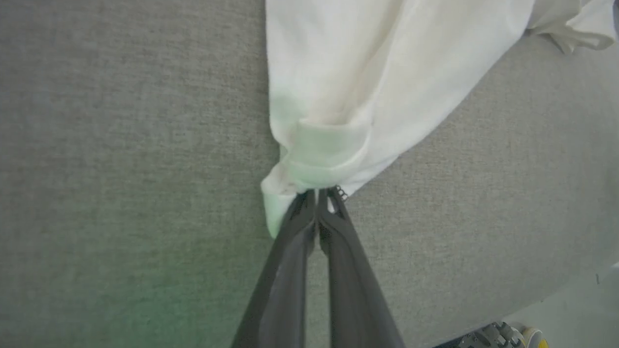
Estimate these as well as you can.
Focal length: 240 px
Looking through the camera, the surface at [175, 201] is about 90 mm away.
Taking depth into account, the surface at [135, 236] and the surface at [108, 121] are 42 mm apart.
The surface at [179, 42] is at a depth of 90 mm.
